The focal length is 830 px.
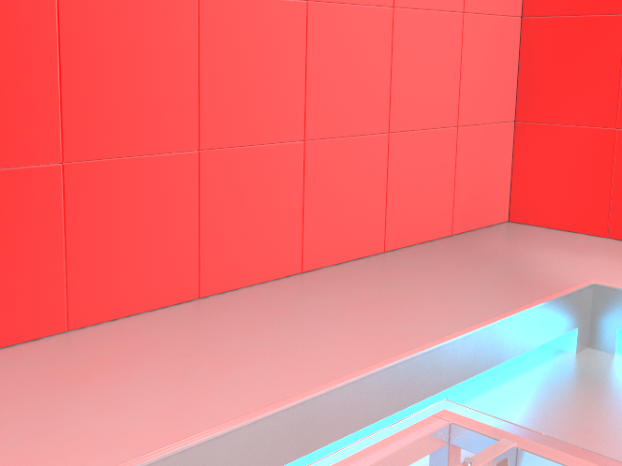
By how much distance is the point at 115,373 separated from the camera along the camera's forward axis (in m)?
2.12

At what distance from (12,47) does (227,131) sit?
0.81 meters

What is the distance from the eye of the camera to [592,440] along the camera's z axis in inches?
95.0

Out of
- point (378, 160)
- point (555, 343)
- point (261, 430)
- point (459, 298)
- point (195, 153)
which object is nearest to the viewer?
point (261, 430)

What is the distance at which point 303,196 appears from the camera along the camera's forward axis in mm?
3077

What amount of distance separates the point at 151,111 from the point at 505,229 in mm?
2099

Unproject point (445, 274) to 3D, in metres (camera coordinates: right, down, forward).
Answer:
(0.50, 0.16, 3.18)

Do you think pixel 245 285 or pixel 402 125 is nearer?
pixel 245 285

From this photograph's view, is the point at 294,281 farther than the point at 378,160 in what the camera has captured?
No

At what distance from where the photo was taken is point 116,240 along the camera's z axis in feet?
8.18

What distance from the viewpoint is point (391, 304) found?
2.78 metres

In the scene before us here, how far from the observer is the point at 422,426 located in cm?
86

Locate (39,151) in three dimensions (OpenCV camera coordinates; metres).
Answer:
(-0.75, -0.23, 2.25)

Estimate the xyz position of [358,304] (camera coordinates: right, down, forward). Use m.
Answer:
(0.15, 0.24, 2.77)

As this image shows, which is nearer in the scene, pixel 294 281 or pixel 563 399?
pixel 563 399

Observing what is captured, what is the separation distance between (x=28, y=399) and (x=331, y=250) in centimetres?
153

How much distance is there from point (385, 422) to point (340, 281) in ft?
2.27

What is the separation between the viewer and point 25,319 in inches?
90.9

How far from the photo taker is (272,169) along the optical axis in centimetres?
293

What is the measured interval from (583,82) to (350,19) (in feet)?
4.34

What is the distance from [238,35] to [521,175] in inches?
76.2

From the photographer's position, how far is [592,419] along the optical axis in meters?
2.55

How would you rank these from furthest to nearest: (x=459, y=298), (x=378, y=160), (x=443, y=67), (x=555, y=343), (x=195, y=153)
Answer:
(x=443, y=67) → (x=378, y=160) → (x=555, y=343) → (x=459, y=298) → (x=195, y=153)
